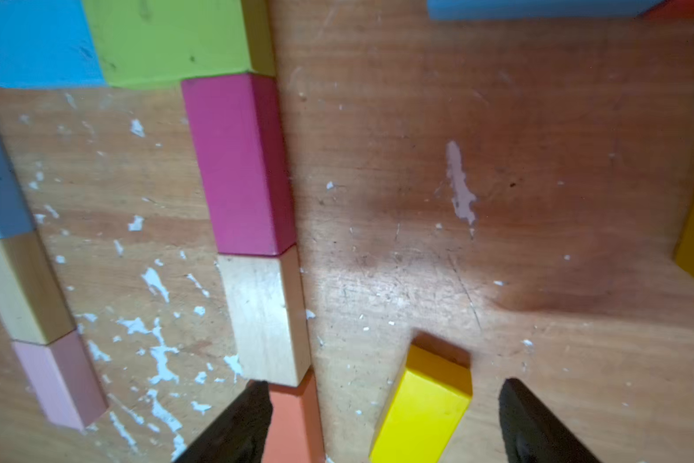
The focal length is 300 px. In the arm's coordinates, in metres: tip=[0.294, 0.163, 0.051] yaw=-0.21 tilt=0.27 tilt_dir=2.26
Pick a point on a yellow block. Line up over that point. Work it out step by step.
Yellow block: pixel (432, 392)
Going straight down, the gripper lands at: (408, 323)
Error right in the image ≈ 0.012 m
Error up in the image ≈ -0.019 m
Image right, in the arm's axes = (cos(yaw), sin(yaw)) = (cos(-0.21), sin(-0.21)) = (0.978, -0.208)
Image up, in the arm's axes = (-sin(yaw), cos(yaw)) = (0.208, 0.978)
Move = error right · image right + error up · image up = 0.012 · (0.978, -0.208) + (-0.019) · (0.208, 0.978) = (0.008, -0.021) m
Target = tip + move = (0.294, 0.163) + (0.008, -0.021) = (0.302, 0.142) m
Length of the move = √(0.008² + (-0.021)²) = 0.022 m
Lined up to begin with (within 0.02 m)? 0.022 ≥ 0.02, so no
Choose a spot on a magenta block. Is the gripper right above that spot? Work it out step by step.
Magenta block: pixel (232, 104)
Going straight down, the gripper lands at: (408, 323)
Error right in the image ≈ -0.062 m
Error up in the image ≈ 0.084 m
Image right, in the arm's axes = (cos(yaw), sin(yaw)) = (cos(-0.21), sin(-0.21)) = (0.978, -0.208)
Image up, in the arm's axes = (-sin(yaw), cos(yaw)) = (0.208, 0.978)
Move = error right · image right + error up · image up = -0.062 · (0.978, -0.208) + 0.084 · (0.208, 0.978) = (-0.043, 0.095) m
Target = tip + move = (0.294, 0.163) + (-0.043, 0.095) = (0.251, 0.258) m
Length of the move = √((-0.043)² + 0.095²) = 0.104 m
Lined up (within 0.02 m)? 0.104 ≥ 0.02, so no
